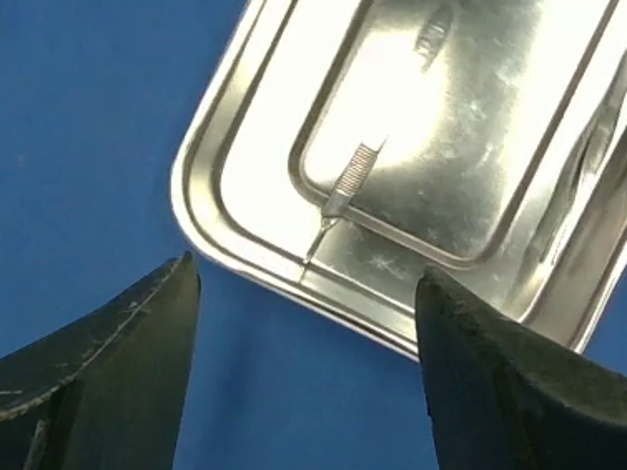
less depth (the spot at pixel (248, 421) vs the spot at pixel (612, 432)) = the spot at pixel (612, 432)
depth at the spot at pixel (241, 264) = 0.231 m
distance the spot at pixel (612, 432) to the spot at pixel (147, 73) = 0.251 m
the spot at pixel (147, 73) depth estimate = 0.271 m
